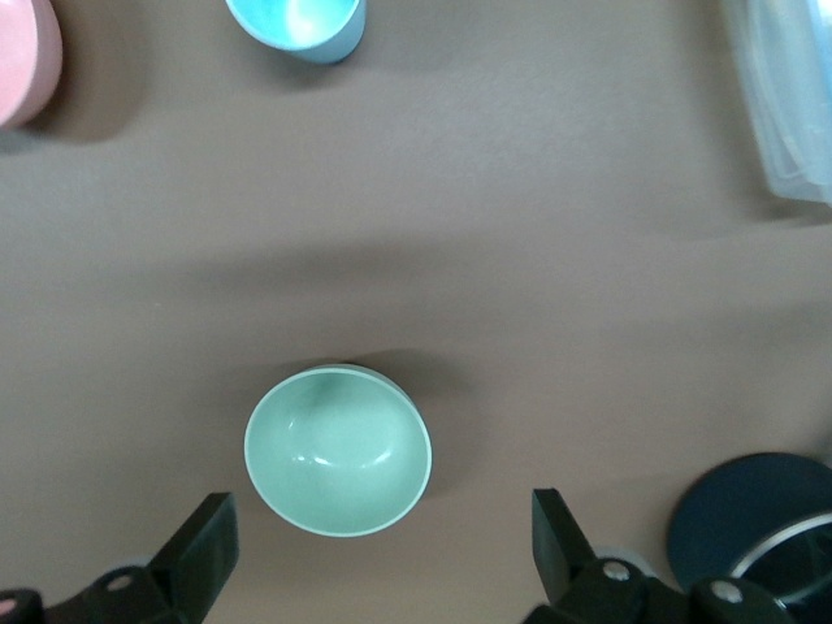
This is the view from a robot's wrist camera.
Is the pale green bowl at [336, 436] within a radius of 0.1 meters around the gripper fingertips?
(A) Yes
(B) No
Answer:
(B) No
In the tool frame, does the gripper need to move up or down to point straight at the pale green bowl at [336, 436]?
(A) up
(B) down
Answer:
(B) down
